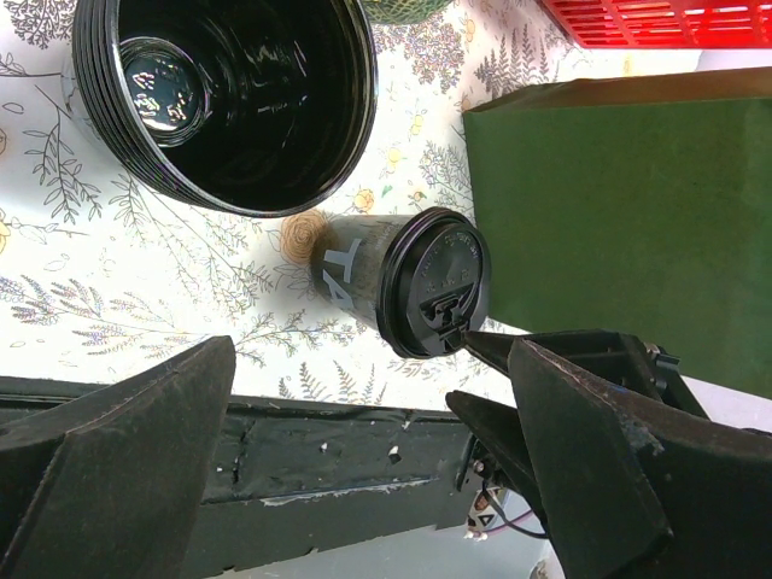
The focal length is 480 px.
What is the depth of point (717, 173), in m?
0.279
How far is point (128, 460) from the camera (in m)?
0.087
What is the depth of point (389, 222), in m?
0.272
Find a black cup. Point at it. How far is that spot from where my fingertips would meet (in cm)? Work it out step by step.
Where the fingertips would meet: pixel (372, 351), depth ≈ 14.9 cm
Black cup: pixel (411, 276), depth ≈ 25.0 cm
Ahead = object depth - fingertip depth = 25.0 - 14.9 = 10.1 cm
Right of the fingertips ≈ 2.0 cm
Down from the fingertips ≈ -2.7 cm
Total distance = sqrt(ahead^2 + right^2 + down^2) = sqrt(10.1^2 + 2.0^2 + (-2.7)^2) = 10.6 cm
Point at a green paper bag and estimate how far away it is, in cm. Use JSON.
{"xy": [623, 189], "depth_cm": 32.5}
